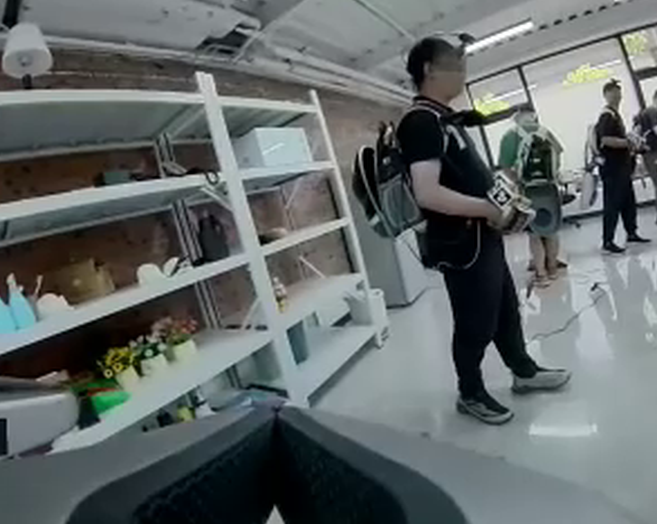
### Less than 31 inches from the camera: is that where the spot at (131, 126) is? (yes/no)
No

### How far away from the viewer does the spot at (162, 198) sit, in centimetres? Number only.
156.8

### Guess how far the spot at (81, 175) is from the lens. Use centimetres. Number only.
155.8

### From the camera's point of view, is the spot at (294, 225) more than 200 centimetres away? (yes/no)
Yes

